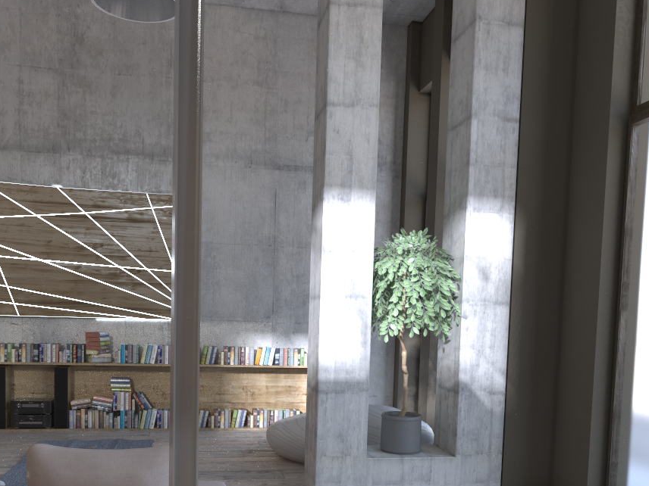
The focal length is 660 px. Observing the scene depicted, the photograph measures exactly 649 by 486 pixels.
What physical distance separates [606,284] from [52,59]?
658 cm

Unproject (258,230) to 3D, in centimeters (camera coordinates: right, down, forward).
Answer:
(-83, -15, 843)

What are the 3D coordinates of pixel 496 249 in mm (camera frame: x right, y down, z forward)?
(1365, 57, 5360)

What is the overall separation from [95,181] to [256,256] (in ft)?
6.86

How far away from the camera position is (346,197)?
5158mm

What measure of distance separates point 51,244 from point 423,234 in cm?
465

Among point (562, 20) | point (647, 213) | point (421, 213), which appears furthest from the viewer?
point (421, 213)

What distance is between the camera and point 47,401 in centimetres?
748

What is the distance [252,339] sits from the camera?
8.29m

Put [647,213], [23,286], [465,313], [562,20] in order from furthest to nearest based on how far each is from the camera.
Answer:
[23,286], [562,20], [465,313], [647,213]

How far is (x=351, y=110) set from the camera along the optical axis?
17.1 feet

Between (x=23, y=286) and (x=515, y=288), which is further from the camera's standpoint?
(x=23, y=286)

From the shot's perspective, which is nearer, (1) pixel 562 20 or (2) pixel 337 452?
(2) pixel 337 452

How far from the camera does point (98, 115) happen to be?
818 centimetres

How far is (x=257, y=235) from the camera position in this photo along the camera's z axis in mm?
8419

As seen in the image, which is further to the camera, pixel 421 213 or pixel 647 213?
pixel 421 213

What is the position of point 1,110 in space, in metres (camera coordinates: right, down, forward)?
(-3.70, -1.49, 7.97)

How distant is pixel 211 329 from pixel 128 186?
1.97m

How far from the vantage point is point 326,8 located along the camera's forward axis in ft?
17.6

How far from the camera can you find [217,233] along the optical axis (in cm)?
832

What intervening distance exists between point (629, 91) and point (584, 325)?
1.74 meters

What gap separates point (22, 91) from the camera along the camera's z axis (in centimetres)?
803

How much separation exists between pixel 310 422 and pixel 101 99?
4980 mm
